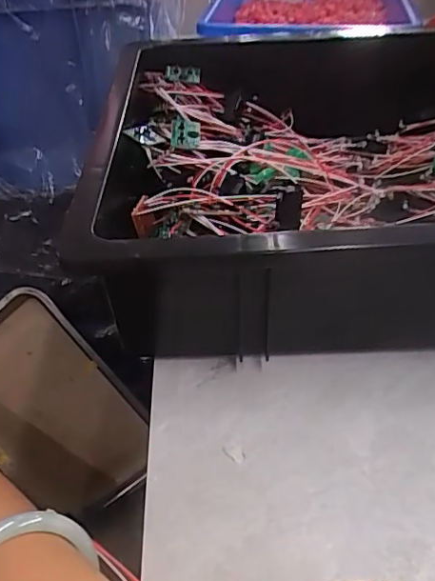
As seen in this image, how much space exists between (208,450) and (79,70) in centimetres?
46.8

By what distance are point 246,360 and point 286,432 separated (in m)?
0.055

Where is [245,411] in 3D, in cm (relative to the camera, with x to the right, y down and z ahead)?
(1.5, 6.8, 29.2)

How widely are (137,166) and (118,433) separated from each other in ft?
1.567

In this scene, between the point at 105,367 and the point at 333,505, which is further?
the point at 105,367

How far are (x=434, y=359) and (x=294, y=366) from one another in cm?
8.3

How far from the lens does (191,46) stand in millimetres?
463

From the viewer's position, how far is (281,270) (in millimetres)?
259

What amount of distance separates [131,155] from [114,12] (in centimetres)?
18.8

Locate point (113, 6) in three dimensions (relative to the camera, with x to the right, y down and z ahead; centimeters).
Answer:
(-10.0, -26.9, 54.2)

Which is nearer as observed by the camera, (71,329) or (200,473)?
(200,473)

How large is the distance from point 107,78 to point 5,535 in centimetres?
49.1

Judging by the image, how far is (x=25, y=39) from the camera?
0.565m

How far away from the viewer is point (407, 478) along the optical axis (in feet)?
0.847

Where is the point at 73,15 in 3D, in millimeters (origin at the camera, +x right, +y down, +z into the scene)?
(-140, -263, 546)

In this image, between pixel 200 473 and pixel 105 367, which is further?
pixel 105 367

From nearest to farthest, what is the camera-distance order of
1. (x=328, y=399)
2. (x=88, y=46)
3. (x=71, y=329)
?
(x=328, y=399)
(x=88, y=46)
(x=71, y=329)

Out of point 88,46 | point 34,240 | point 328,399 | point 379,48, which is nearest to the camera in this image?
point 328,399

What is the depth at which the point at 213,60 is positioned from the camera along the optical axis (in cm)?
46.5

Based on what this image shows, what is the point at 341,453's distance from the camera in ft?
0.884

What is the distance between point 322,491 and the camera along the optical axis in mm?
253

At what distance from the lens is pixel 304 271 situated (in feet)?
0.864

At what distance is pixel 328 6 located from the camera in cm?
78.8
